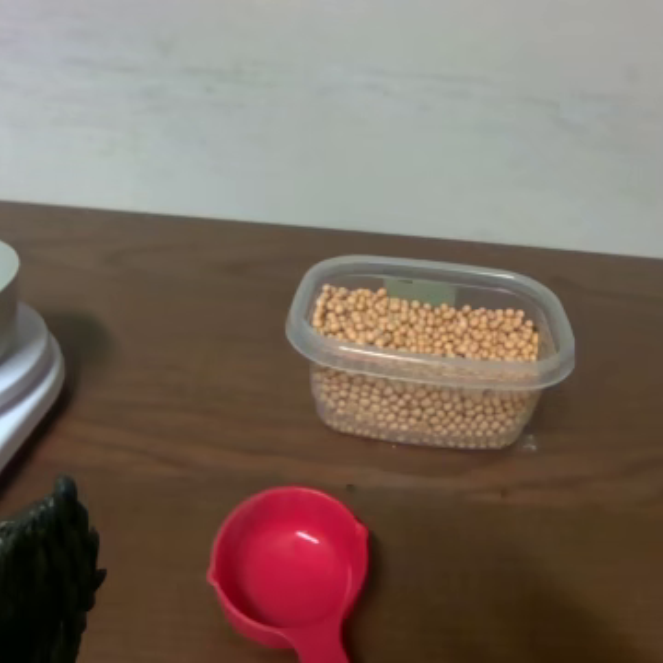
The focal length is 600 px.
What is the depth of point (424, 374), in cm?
29.9
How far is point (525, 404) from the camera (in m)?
0.323
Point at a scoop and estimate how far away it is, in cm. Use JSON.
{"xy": [286, 573], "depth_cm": 26.0}
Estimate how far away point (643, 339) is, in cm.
47.8
